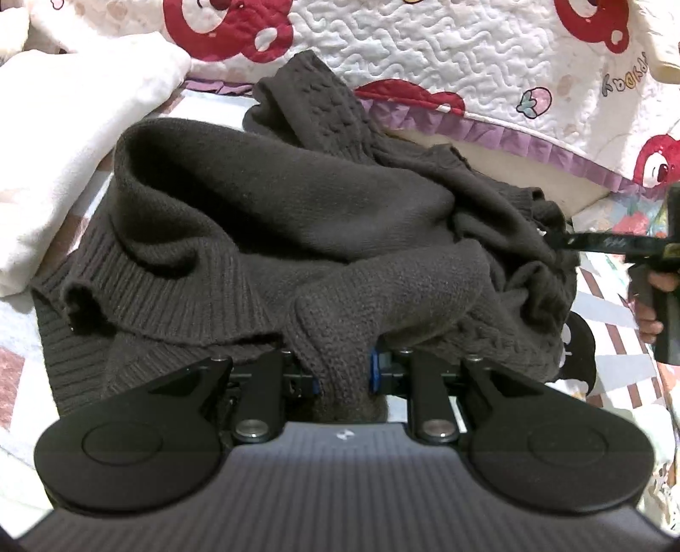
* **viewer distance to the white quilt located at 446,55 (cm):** 39.1
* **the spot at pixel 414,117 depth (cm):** 47.2
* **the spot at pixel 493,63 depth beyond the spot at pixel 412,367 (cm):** 30.1
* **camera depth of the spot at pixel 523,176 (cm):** 55.0
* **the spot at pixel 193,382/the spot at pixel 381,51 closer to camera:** spot at pixel 193,382
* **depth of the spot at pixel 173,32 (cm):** 33.1
